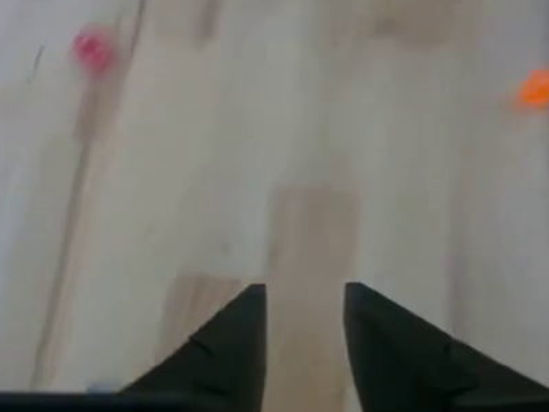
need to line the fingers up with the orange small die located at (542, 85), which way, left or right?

Right

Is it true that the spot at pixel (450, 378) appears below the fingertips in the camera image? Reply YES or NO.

YES

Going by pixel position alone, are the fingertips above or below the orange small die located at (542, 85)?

Below

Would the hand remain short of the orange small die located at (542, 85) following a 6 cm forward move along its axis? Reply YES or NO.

YES

